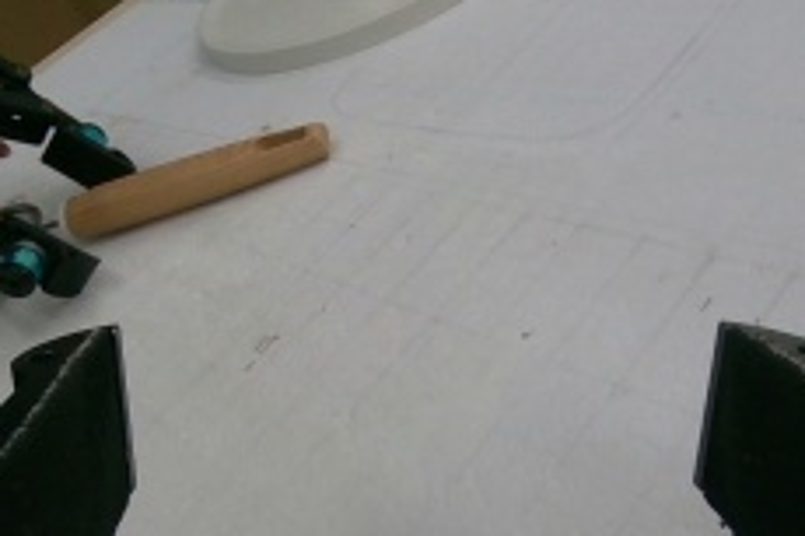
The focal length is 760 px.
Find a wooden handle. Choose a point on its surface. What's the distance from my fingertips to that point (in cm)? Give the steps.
Where the fingertips would meet: pixel (395, 383), depth ≈ 11.2 cm
Wooden handle: pixel (194, 180), depth ≈ 31.4 cm
Ahead = object depth − fingertip depth = 31.4 − 11.2 = 20.2 cm
Right of the fingertips ≈ -6.7 cm
Down from the fingertips ≈ -7.2 cm
Distance = √(ahead² + right² + down²) = √(20.2² + (-6.7)² + (-7.2)²) = 22.5 cm
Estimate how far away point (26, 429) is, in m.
0.08
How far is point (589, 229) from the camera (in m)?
0.22
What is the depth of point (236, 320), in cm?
25.8
